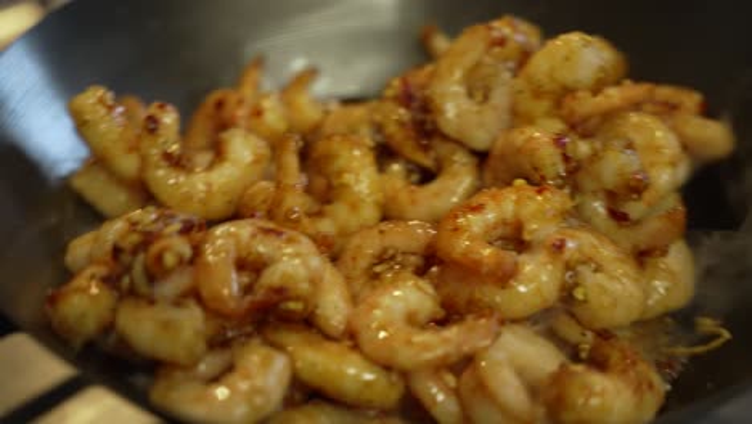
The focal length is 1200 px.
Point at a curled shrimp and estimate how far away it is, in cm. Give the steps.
Position in the image: (270, 275)
Opposite edges: (200, 252), (349, 301)
Apparent span = √((349 - 200)² + (301 - 252)²) = 157 px
Actual span ≈ 5.2 cm
Distance from the camera = focal length × actual span / apparent span = 1200 × 5.2 / 157 = 39.7 cm
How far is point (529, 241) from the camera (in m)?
0.42
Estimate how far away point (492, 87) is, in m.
0.50
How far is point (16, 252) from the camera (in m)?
0.45
